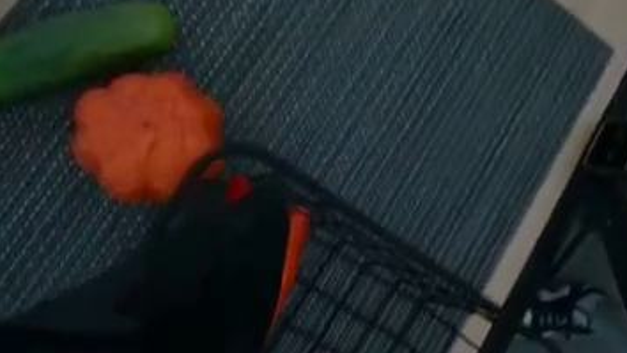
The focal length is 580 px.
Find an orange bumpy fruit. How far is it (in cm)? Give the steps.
Pixel: (146, 135)
Opposite edges: (94, 178), (190, 82)
Apparent span = √((190 - 94)² + (178 - 82)²) = 136 px
True span ≈ 7.0 cm
Distance = focal length · true span / apparent span = 580 · 7.0 / 136 = 29.9 cm
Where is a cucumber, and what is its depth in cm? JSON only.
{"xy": [15, 70], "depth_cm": 30.3}
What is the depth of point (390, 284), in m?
0.40
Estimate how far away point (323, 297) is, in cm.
38.7
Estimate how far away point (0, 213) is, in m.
0.33
